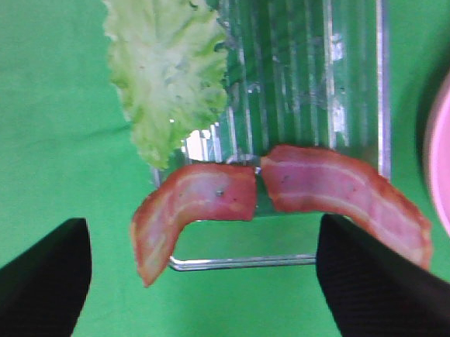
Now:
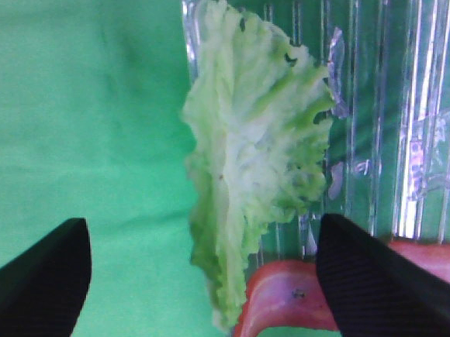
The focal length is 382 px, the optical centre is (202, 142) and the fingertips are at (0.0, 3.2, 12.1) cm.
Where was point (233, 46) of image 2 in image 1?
out of view
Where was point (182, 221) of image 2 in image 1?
[130, 133]
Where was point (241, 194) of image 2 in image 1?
[167, 100]
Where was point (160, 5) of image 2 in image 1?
out of view
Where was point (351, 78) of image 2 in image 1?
[236, 20]
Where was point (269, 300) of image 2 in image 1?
[196, 195]
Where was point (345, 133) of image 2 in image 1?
[237, 61]
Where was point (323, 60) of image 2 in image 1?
[216, 6]
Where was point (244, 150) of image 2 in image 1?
[167, 69]
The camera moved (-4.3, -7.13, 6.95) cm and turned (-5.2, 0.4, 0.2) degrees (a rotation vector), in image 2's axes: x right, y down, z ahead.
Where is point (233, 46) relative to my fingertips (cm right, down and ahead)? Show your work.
Match in image 1: out of view, so can't triangulate
Estimated depth: about 15.1 cm
Right of the camera = (x - centre x) * depth / focal length = (233 - 202) * 15.1 / 382 = 1.2 cm
Down from the camera = (y - centre y) * depth / focal length = (46 - 142) * 15.1 / 382 = -3.8 cm
Offset = (right, down, depth) - fingertips = (1.2, -3.8, 15.1) - (0.0, 3.2, 12.1) = (1.2, -7.0, 3.0) cm
Would the fingertips close on that exact spot? no
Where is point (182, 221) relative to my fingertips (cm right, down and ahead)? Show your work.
Match in image 1: (130, 133)
Lens distortion: small
With the camera's turn undone = (130, 133) rotated by (5.2, -0.4, -0.2) degrees = (127, 98)
Parallax in y = 98 - 221 = -123 px
Pixels from centre = 98 - 142 = -44 px
Depth = (focal length * move down - pixels from centre * move ahead) / parallax = (382 * (-7.13) - (-44) * 6.95) / (-123) = (-2723.66 - (-305.8)) / (-123) = -2417.86 / (-123) = 19.7 cm
Right of the camera = (x - centre x) * depth / focal length = (182 - 202) * 19.7 / 382 = -1.0 cm
Down from the camera = (y - centre y) * depth / focal length = (221 - 142) * 19.7 / 382 = 4.1 cm
Offset = (right, down, depth) - fingertips = (-1.0, 4.1, 19.7) - (0.0, 3.2, 12.1) = (-1.0, 0.9, 7.6) cm
Would the fingertips close on that exact spot? no
